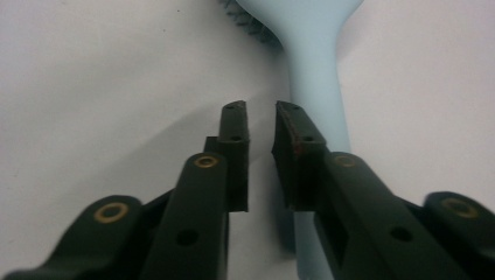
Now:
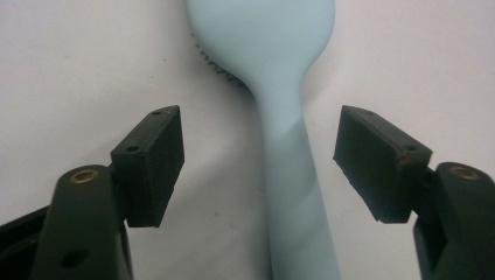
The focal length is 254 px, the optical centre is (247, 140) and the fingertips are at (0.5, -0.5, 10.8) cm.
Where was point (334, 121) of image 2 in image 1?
[361, 84]
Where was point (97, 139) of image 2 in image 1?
[108, 100]
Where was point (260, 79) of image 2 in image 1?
[295, 33]
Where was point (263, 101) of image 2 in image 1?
[296, 60]
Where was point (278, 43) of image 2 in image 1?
out of view
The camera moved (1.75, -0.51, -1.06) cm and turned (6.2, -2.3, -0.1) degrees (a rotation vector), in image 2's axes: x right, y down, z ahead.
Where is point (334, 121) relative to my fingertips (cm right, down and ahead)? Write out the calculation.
Match in image 1: (361, 84)
Lens distortion: small
Without the rotation = (361, 84) rotated by (-6.2, 2.3, 0.1) degrees = (371, 112)
Disparity in x = 371 - 334 = 37 px
Pixels from centre = 371 - 247 = 124 px
Depth = (focal length * move right - pixels from centre * move ahead) / disparity = (254 * 1.75 - 124 * (-1.06)) / 37 = (444.5 - (-131.44)) / 37 = 575.94 / 37 = 15.6 cm
Right of the camera = (x - centre x) * depth / focal length = (334 - 247) * 15.6 / 254 = 5.3 cm
Down from the camera = (y - centre y) * depth / focal length = (121 - 140) * 15.6 / 254 = -1.2 cm
Offset = (right, down, depth) - fingertips = (5.3, -1.2, 15.6) - (0.5, -0.5, 10.8) = (4.8, -0.7, 4.8) cm
Between the fingers? no
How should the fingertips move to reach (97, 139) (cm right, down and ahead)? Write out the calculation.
Match in image 1: (108, 100)
Lens distortion: small
Without the rotation = (108, 100) rotated by (-6.2, 2.3, 0.1) degrees = (122, 128)
Disparity in x = 122 - 97 = 25 px
Pixels from centre = 122 - 247 = -125 px
Depth = (focal length * move right - pixels from centre * move ahead) / disparity = (254 * 1.75 - (-125) * (-1.06)) / 25 = (444.5 - 132.5) / 25 = 312 / 25 = 12.5 cm
Right of the camera = (x - centre x) * depth / focal length = (97 - 247) * 12.5 / 254 = -7.4 cm
Down from the camera = (y - centre y) * depth / focal length = (139 - 140) * 12.5 / 254 = 0.0 cm
Offset = (right, down, depth) - fingertips = (-7.4, 0.0, 12.5) - (0.5, -0.5, 10.8) = (-7.9, 0.5, 1.7) cm
Between the fingers? no
